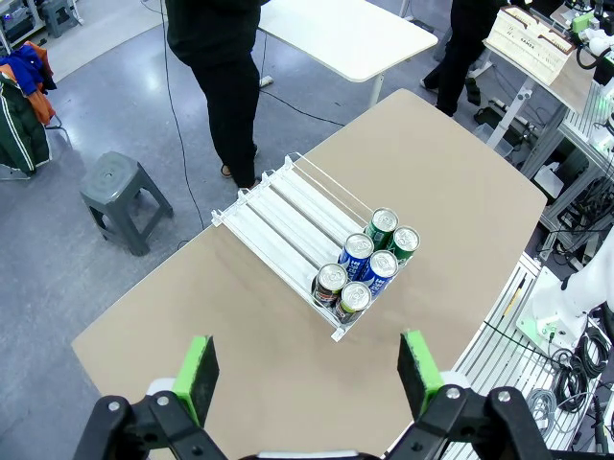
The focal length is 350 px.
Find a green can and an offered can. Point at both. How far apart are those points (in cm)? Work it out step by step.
Green can: pixel (385, 220), depth ≈ 63.1 cm
Offered can: pixel (357, 251), depth ≈ 59.8 cm
Gap across the image ≈ 7.9 cm
Depth gap = 63.1 − 59.8 = 3.3 cm
Straight-line distance = √(gap across the image² + depth gap²) = √(7.9² + 3.3²) = 8.6 cm
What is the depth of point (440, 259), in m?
0.762
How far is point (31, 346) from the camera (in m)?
1.312
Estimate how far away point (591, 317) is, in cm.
83.3
